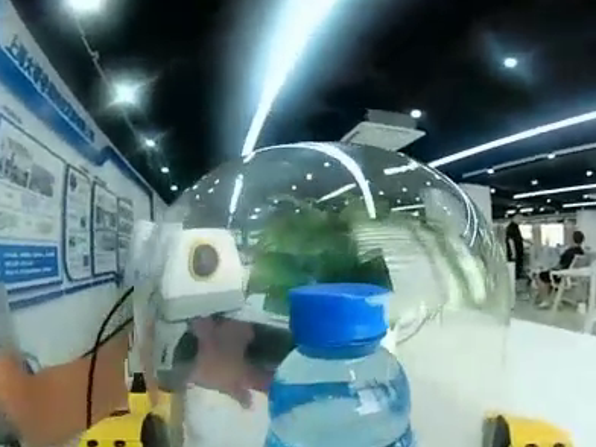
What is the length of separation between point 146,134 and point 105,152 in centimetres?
71.3

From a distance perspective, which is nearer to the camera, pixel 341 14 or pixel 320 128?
pixel 341 14

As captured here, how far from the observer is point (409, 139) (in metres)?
3.931

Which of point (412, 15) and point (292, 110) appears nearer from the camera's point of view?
point (412, 15)

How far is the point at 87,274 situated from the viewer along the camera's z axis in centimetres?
289.0

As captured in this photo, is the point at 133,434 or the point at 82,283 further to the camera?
the point at 82,283

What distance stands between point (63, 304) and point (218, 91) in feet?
8.560

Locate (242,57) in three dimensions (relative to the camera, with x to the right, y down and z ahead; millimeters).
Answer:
(-543, -1567, 2707)

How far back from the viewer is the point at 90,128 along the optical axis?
297.3 cm

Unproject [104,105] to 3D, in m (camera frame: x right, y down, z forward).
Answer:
(-2.267, -1.432, 3.092)

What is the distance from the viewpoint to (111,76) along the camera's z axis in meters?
2.719

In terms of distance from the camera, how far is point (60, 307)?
7.045 feet

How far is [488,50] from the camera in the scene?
2.242m

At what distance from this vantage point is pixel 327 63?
111.98 inches

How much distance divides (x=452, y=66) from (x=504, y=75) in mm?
561

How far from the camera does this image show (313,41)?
2.544 metres

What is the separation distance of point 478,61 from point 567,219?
4351 millimetres
